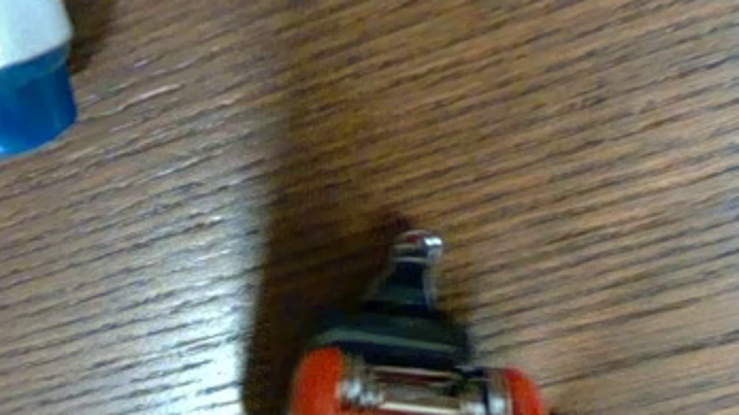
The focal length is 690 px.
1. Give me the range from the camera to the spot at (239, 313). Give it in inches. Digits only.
3.5
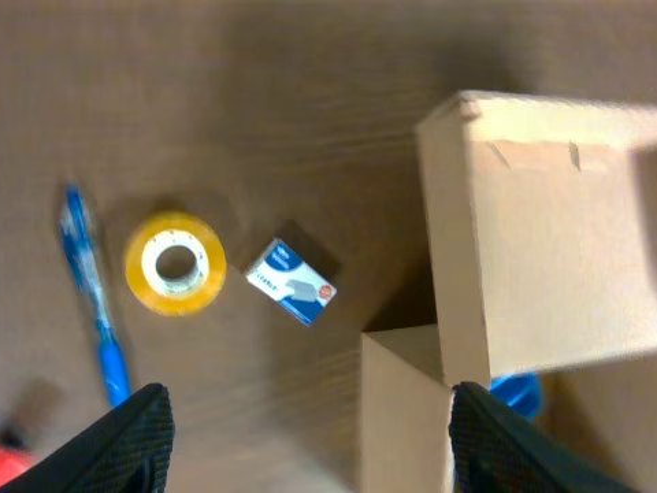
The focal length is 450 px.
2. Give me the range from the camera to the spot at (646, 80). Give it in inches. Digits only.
15.4
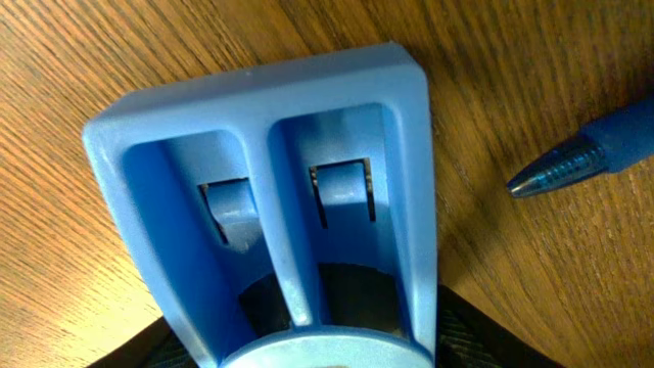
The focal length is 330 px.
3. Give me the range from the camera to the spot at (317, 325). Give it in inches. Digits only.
2.5
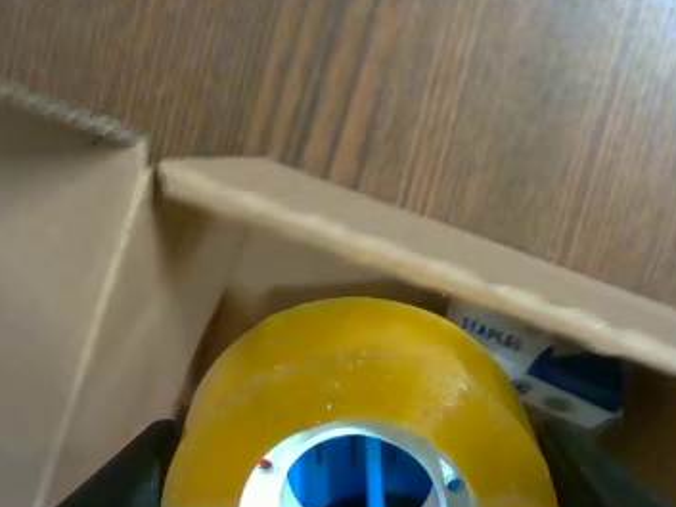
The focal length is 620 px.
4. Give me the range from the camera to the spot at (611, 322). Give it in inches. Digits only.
3.8
